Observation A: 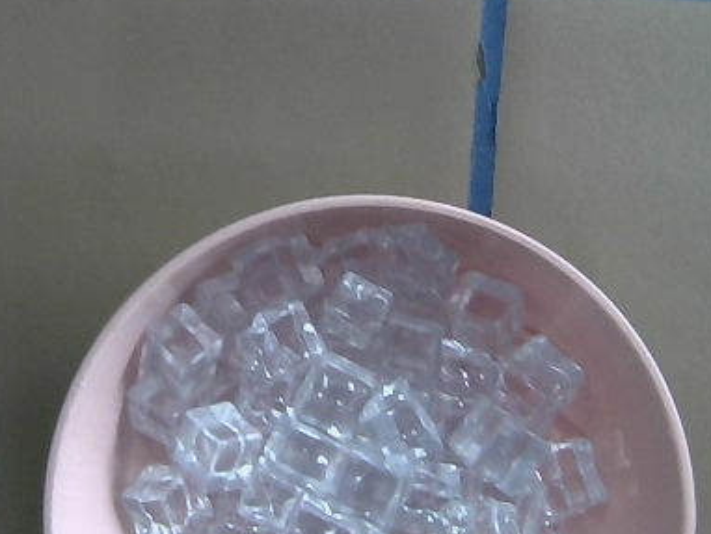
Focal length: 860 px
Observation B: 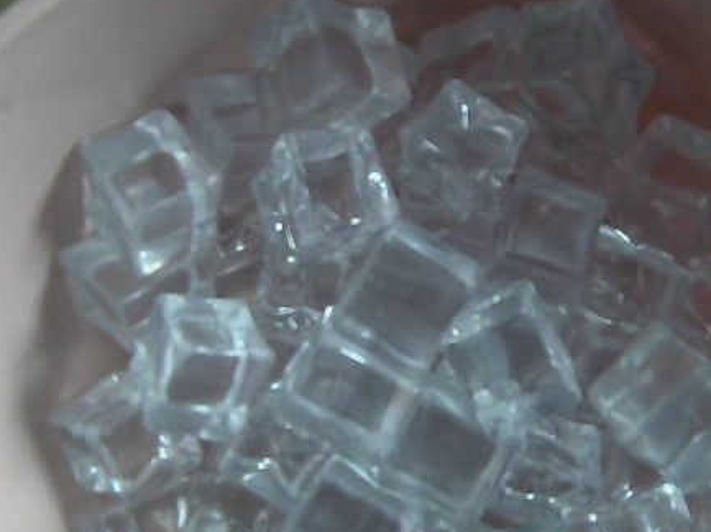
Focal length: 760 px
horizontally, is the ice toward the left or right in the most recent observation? left
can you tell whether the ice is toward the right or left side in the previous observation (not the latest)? left
